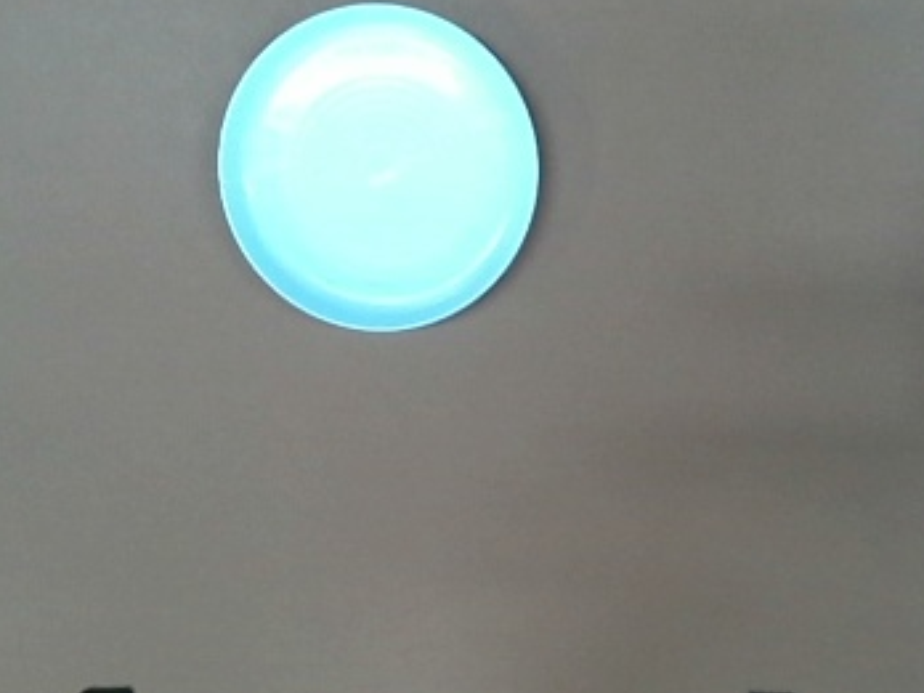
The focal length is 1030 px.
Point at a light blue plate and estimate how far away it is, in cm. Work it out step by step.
Location: (378, 165)
Endpoints: (379, 3), (379, 330)
Size in the image = 330 − 3 = 327 px
True size ≈ 18.5 cm
Distance from the camera = focal length × true size ÷ size in the image = 1030 × 18.5 ÷ 327 = 58.3 cm
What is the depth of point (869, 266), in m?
0.601
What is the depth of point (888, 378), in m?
0.614
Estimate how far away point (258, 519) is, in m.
0.657
